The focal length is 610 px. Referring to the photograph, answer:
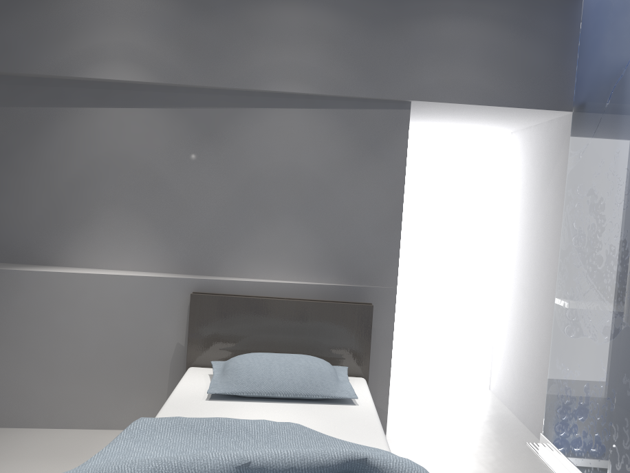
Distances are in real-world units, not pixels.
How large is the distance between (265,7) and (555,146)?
1969 millimetres

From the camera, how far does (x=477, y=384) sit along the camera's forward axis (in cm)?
492

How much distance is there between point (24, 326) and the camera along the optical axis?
3.37 metres

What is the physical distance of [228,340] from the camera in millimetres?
3415

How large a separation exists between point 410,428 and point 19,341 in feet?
7.81

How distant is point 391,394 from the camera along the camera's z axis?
4512 millimetres

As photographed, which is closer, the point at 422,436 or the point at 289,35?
the point at 289,35

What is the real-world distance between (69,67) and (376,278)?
214 centimetres

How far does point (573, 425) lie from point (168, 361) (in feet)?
7.44

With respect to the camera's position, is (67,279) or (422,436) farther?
(422,436)

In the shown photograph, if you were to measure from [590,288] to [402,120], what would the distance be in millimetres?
1378

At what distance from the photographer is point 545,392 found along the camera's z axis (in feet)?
12.3

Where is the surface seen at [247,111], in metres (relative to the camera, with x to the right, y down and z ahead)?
(-0.40, -0.73, 3.57)

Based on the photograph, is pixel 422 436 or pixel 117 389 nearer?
pixel 117 389

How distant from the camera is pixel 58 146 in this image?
3.56 metres

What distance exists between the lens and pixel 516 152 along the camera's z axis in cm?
455

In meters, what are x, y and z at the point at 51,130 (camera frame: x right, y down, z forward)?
(-1.54, -0.62, 3.55)

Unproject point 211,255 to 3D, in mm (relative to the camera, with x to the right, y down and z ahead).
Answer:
(-616, 111, 3616)

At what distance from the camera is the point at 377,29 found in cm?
352

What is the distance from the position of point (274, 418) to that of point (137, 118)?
6.38 feet

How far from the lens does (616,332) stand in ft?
9.62
